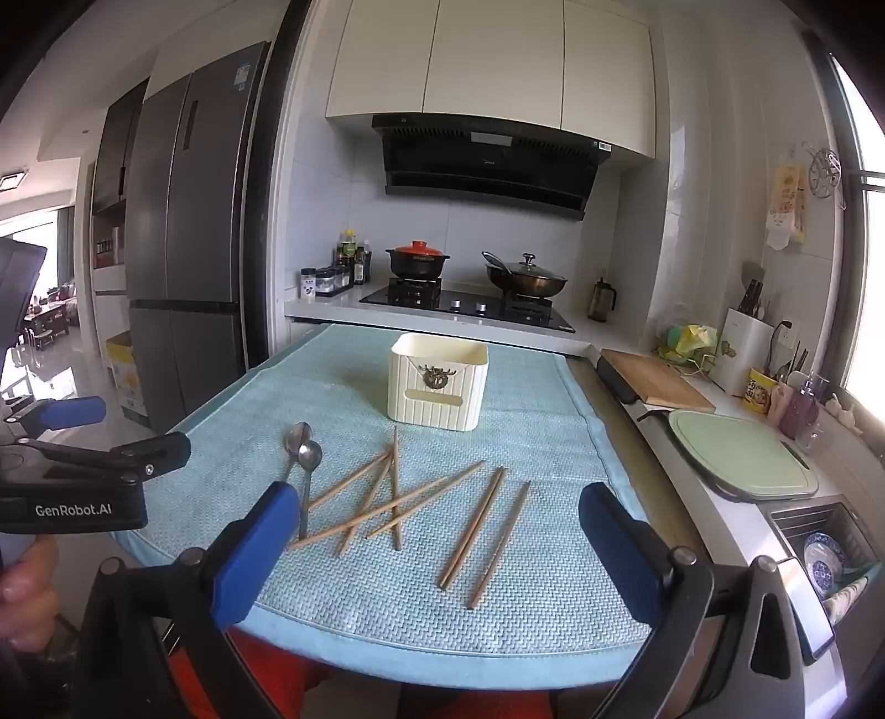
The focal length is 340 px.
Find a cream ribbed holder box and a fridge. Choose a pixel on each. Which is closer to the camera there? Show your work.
Cream ribbed holder box: at (437, 375), depth ≈ 55.2 cm
Fridge: at (186, 218), depth ≈ 94.0 cm
Depths: 55.2 < 94.0
Answer: cream ribbed holder box
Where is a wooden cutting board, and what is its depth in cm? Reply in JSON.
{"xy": [659, 385], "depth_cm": 67.6}
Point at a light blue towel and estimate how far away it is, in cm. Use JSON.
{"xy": [551, 623], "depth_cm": 26.6}
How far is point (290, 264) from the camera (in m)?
1.077
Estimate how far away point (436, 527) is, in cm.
38.7
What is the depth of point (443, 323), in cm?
105.1
